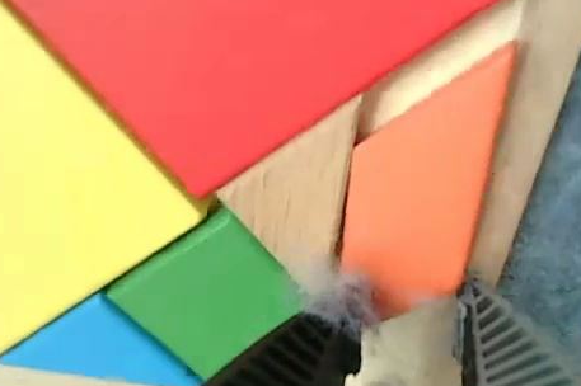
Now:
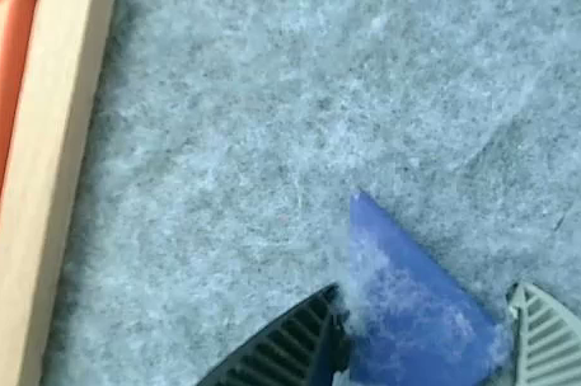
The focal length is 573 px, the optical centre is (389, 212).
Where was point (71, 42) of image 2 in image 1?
[576, 40]
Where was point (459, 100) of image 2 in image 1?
out of view
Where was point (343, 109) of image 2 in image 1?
out of view
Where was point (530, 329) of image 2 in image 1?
on the gripper
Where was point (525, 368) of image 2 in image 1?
on the gripper
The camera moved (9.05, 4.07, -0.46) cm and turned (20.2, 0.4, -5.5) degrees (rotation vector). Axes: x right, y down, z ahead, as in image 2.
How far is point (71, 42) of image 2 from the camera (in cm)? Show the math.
In image 1: (576, 40)
Lens distortion: small
With the camera's turn undone = (576, 40) rotated by (-20.2, -0.4, 5.5) degrees = (571, 264)
Disparity in x = 571 - 71 = 500 px
Pixels from centre = 571 - 389 = 182 px
Depth = (focal length * move right - pixels from centre * move ahead) / disparity = (573 * 9.05 - 182 * (-0.46)) / 500 = (5185.65 - (-83.72)) / 500 = 5269.37 / 500 = 10.5 cm
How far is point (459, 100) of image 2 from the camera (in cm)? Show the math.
In image 1: out of view, so can't triangulate
Estimated depth ≈ 11.5 cm
